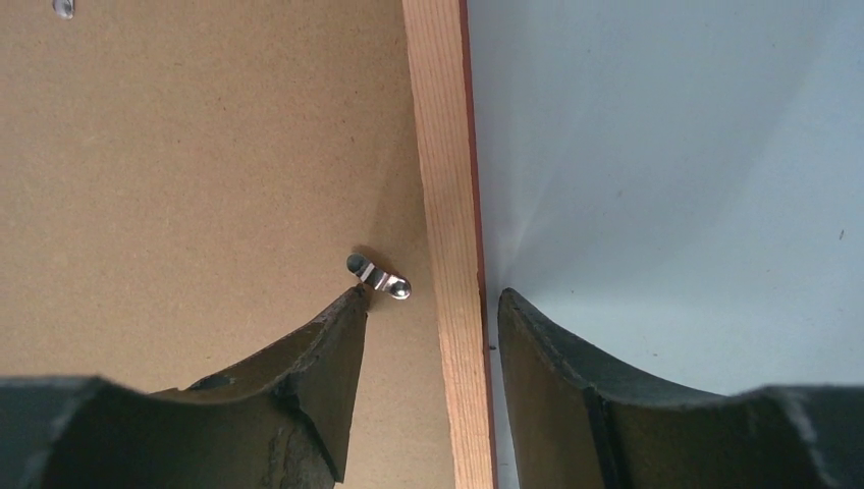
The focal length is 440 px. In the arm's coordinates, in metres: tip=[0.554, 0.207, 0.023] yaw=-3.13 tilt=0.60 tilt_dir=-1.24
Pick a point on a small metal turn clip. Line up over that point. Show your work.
Small metal turn clip: at (378, 276)
Going straight down, the gripper lands at: (432, 291)
Error right in the image ≈ -0.019 m
Error up in the image ≈ 0.005 m
Image right, in the arm's axes = (cos(yaw), sin(yaw)) = (cos(-3.13), sin(-3.13)) = (-1.000, -0.012)
Image up, in the arm's axes = (-sin(yaw), cos(yaw)) = (0.012, -1.000)
Move = error right × image right + error up × image up = -0.019 × (-1.000, -0.012) + 0.005 × (0.012, -1.000) = (0.019, -0.005) m
Target = tip + move = (0.554, 0.207) + (0.019, -0.005) = (0.573, 0.202) m
Length of the move = √(0.019² + (-0.005)²) = 0.01965 m
Lined up before the move (within 0.02 m)? 0.01965 < 0.02, so yes
